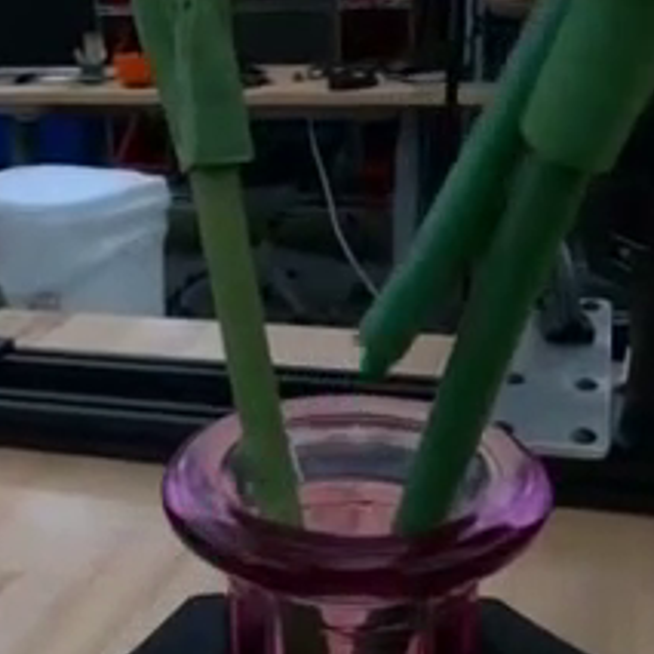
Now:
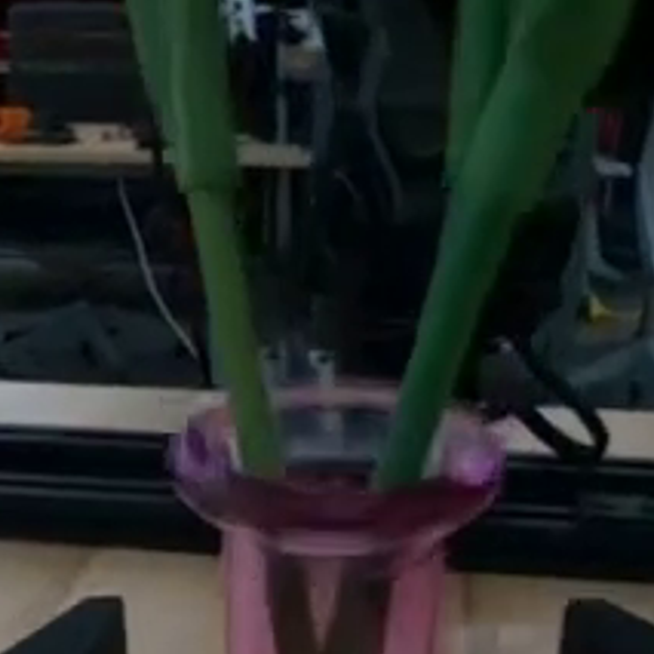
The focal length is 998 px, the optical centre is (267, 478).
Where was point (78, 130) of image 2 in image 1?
[269, 71]
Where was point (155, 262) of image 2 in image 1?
[339, 204]
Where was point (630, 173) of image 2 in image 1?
out of view
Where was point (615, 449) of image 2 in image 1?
out of view
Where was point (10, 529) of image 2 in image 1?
hidden
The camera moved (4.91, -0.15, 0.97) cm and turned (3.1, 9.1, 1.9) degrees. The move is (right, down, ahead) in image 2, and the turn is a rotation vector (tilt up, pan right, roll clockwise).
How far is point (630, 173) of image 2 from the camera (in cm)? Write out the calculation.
In image 1: out of view, so can't triangulate
Estimated depth ≈ 252.6 cm
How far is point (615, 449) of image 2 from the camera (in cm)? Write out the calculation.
In image 1: out of view, so can't triangulate
Estimated depth ≈ 44.5 cm
